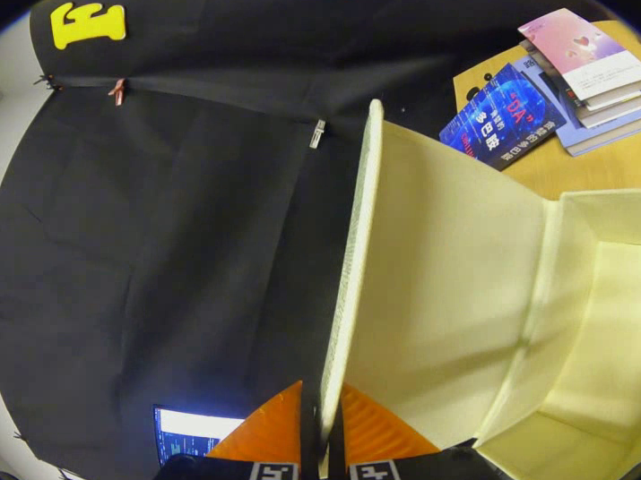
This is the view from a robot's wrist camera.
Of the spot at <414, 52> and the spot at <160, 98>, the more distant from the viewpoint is the spot at <160, 98>.
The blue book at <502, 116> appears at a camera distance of 38 centimetres.
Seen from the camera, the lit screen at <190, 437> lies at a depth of 54 centimetres.
